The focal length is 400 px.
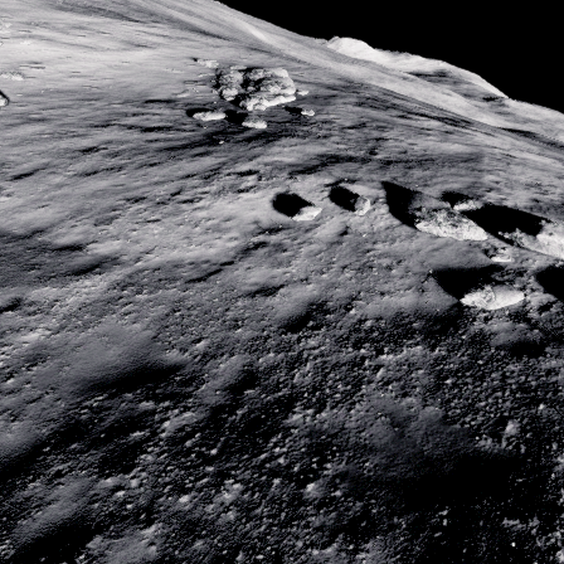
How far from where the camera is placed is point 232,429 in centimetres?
513

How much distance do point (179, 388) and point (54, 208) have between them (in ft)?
21.1

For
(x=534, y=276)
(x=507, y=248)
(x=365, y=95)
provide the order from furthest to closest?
1. (x=365, y=95)
2. (x=507, y=248)
3. (x=534, y=276)

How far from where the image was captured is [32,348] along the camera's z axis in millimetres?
6405

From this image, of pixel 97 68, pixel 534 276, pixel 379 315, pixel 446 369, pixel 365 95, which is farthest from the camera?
pixel 365 95

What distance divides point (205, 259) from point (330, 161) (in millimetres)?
5210

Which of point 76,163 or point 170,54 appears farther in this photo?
point 170,54

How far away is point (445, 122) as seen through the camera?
18134mm

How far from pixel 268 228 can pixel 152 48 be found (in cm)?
1795

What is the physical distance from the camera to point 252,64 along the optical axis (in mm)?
21533

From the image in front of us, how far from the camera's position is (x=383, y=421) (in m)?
5.08

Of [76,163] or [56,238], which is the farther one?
[76,163]

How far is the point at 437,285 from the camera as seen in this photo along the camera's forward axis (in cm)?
710

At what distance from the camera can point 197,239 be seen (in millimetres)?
8540

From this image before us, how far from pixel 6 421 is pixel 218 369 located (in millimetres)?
2567

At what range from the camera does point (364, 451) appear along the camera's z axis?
479 cm

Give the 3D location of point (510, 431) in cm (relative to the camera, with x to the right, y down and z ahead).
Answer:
(275, 177, 486)

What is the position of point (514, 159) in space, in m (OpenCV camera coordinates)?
(8.59, -4.55, 13.91)

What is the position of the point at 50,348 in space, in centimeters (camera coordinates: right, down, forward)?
(-340, 93, 638)

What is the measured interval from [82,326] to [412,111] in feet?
59.1

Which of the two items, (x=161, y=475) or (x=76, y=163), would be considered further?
(x=76, y=163)

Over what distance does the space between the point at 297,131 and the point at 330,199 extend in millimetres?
4398

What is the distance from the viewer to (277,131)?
1272 centimetres
